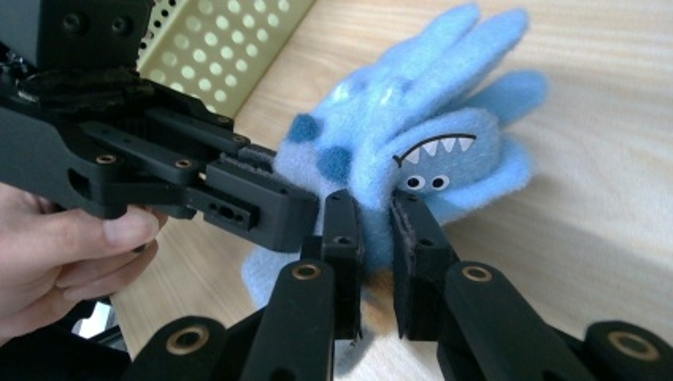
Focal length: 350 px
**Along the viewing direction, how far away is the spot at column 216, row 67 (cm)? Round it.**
Depth: 27 centimetres.

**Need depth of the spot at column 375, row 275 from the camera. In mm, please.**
It's roughly 88 millimetres from the lens.

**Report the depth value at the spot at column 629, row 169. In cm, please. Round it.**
13 centimetres or so.

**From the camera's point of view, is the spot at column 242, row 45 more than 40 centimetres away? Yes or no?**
No.

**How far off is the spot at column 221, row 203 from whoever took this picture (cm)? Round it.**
The spot at column 221, row 203 sits about 12 centimetres away.

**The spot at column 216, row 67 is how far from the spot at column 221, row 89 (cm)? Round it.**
Somewhere around 2 centimetres.

